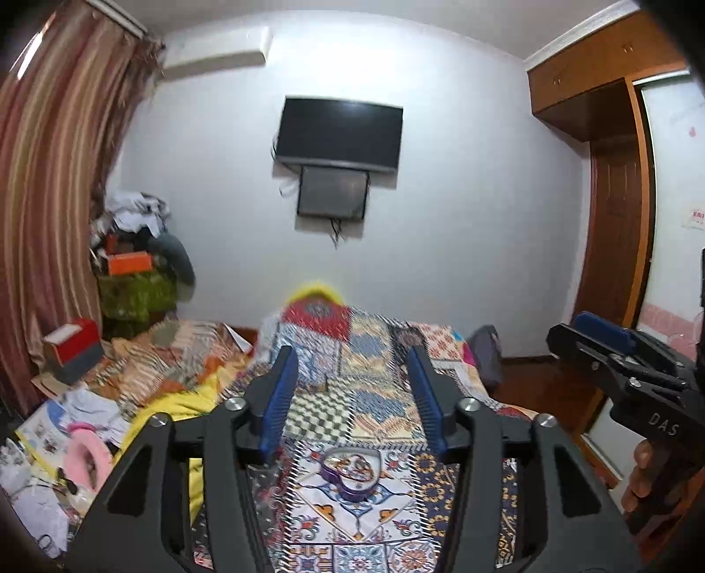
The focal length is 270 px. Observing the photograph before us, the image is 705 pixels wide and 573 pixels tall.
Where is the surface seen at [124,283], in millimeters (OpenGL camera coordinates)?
(-1312, 3, -1135)

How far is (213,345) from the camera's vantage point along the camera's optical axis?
1013 mm

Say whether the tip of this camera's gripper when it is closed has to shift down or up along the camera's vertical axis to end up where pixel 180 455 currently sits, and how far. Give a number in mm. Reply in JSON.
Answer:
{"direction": "down", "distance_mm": 21}

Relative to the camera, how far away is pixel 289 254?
64.68 inches

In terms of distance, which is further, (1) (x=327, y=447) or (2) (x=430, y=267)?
(2) (x=430, y=267)

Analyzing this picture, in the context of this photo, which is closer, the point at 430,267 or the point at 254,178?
the point at 254,178

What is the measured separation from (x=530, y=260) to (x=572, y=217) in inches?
24.64

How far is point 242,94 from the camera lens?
1.369m

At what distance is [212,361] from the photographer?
922 mm

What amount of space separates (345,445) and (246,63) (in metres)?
2.131

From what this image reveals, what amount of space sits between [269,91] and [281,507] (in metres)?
1.974

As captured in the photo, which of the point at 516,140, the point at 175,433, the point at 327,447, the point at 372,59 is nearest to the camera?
the point at 175,433

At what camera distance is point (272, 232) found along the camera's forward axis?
1.604 meters

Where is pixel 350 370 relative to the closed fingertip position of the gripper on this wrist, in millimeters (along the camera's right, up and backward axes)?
(-10, -227, -660)

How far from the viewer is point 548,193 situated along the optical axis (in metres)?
1.610

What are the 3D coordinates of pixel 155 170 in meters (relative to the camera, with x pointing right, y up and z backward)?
(-1.423, 0.817, -1.430)

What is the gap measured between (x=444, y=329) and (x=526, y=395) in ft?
3.988

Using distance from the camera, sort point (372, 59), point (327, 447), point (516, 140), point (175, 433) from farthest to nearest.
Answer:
point (516, 140) → point (372, 59) → point (327, 447) → point (175, 433)

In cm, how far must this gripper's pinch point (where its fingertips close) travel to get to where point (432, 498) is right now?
38.3

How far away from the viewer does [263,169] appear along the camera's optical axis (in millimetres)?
1508

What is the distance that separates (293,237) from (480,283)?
4.226ft

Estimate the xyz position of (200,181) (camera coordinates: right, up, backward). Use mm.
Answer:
(-1010, 674, -1489)

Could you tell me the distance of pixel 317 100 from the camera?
1354 millimetres

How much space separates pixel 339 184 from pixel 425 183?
1.776 feet

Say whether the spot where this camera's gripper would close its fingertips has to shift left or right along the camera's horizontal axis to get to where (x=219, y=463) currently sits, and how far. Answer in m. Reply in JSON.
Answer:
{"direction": "left", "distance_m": 0.036}

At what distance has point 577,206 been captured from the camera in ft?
5.390
